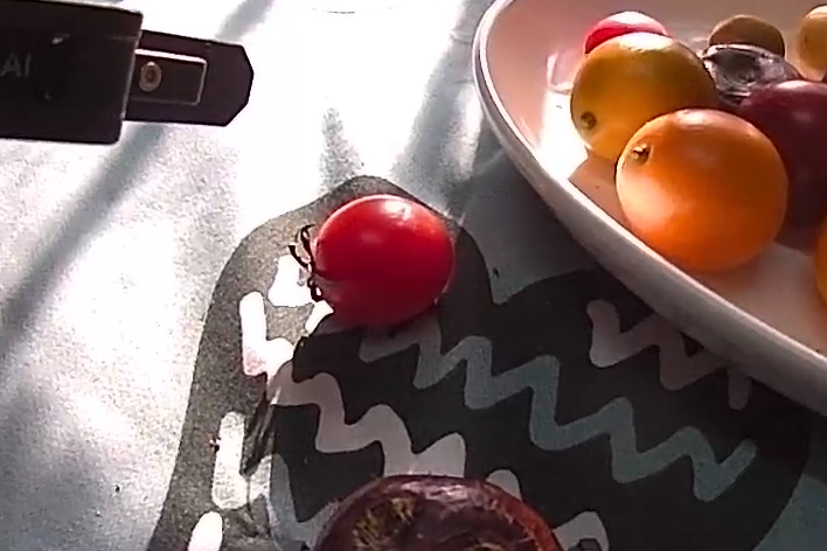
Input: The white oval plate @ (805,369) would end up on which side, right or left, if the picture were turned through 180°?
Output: Left
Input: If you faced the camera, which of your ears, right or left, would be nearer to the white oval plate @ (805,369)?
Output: Left
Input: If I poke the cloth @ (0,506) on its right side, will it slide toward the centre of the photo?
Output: No
